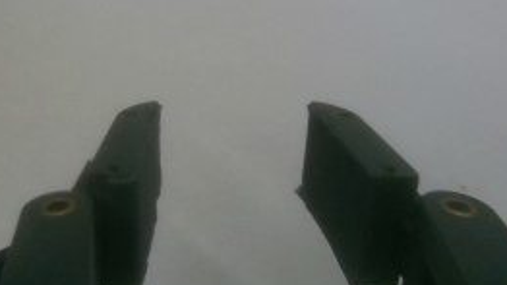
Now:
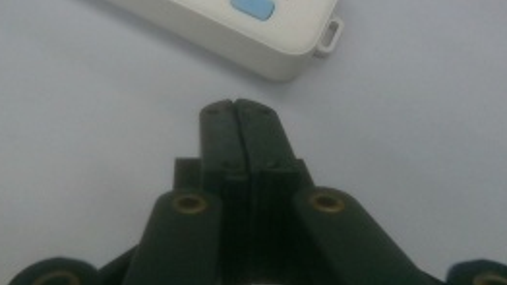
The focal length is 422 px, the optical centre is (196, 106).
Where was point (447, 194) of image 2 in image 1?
[481, 4]
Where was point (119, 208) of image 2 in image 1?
[243, 3]
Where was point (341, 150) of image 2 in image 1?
out of view
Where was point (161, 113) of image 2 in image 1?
out of view
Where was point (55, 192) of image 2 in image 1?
out of view
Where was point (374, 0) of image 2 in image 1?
out of view
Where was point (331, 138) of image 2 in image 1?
out of view
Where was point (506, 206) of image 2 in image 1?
out of view
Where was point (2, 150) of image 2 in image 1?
out of view
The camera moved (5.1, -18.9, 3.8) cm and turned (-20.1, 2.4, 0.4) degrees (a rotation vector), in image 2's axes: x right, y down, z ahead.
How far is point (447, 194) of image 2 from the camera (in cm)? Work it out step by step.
Match in image 1: (481, 4)
Lens distortion: small
With the camera's turn undone = (481, 4) rotated by (20.1, -2.4, -0.4) degrees = (499, -171)
Disparity in y = -171 − 194 = -365 px
Pixels from centre = -171 − 106 = -277 px
Depth = (focal length × move down − pixels from centre × move ahead) ÷ disparity = (422 × (-18.9) − (-277) × 3.8) ÷ (-365) = (-7975.8 − (-1052.6)) ÷ (-365) = -6923.2 ÷ (-365) = 19.0 cm
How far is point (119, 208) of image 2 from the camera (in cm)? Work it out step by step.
Match in image 1: (243, 3)
Lens distortion: small
With the camera's turn undone = (243, 3) rotated by (20.1, -2.4, -0.4) degrees = (230, -176)
Disparity in y = -176 − 208 = -384 px
Pixels from centre = -176 − 106 = -282 px
Depth = (focal length × move down − pixels from centre × move ahead) ÷ disparity = (422 × (-18.9) − (-282) × 3.8) ÷ (-384) = (-7975.8 − (-1071.6)) ÷ (-384) = -6904.2 ÷ (-384) = 18.0 cm
